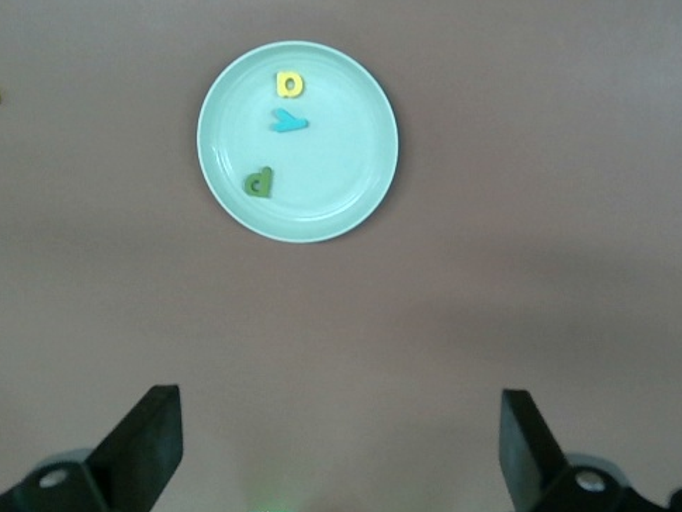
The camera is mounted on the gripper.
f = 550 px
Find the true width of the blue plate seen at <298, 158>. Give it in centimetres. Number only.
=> 19.8
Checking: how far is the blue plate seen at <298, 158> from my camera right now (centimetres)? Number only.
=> 56.1
